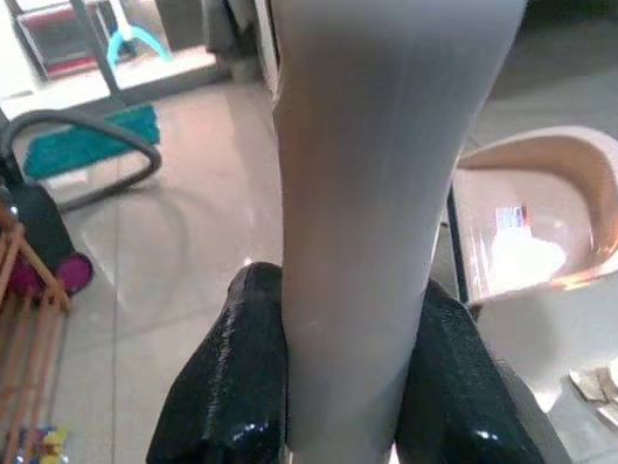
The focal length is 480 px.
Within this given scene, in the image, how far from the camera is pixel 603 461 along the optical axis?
686 millimetres

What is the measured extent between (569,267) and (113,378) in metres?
0.784

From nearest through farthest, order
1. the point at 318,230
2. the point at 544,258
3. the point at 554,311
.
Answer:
1. the point at 318,230
2. the point at 544,258
3. the point at 554,311

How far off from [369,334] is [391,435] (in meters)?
0.026

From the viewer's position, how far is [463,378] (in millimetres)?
61

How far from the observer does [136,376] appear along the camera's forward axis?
87.4cm

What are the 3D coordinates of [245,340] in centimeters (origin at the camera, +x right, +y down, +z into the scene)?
(-0.8, 1.4, 6.2)

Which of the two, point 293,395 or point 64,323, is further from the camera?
point 64,323

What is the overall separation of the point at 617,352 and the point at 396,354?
0.911 m

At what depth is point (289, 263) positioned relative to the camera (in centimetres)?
6.6

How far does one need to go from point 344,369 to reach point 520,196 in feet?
2.318

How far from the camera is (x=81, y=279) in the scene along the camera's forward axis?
1.029 meters

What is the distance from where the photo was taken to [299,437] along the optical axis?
0.249ft

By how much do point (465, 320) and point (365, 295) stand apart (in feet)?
0.066

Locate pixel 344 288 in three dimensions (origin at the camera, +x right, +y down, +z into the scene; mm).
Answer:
(4, 7, 60)

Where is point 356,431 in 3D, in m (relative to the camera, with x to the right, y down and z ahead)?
(0.007, 0.031, 0.073)

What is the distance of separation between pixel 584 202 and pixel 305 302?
706 mm

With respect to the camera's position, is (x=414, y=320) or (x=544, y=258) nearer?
(x=414, y=320)

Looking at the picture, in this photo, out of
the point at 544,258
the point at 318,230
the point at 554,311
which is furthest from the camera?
the point at 554,311

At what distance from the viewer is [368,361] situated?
6.6 centimetres

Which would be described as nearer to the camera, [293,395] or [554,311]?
[293,395]

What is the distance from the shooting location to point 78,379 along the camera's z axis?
0.884 m

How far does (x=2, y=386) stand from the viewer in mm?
852
